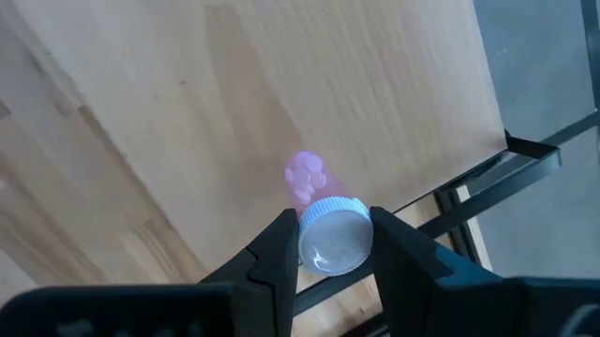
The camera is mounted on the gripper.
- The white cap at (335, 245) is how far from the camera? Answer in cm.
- 9.7 centimeters
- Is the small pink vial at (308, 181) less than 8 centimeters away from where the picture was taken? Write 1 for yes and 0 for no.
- 0
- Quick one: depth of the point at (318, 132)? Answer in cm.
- 16.3 centimeters
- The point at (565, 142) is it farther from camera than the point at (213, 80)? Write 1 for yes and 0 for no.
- 1
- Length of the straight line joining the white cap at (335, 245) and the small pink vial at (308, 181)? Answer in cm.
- 6.6 centimeters
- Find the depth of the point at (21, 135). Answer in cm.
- 25.8 centimeters
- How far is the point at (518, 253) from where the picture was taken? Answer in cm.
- 163.9 centimeters
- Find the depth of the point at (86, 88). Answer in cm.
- 13.3 centimeters
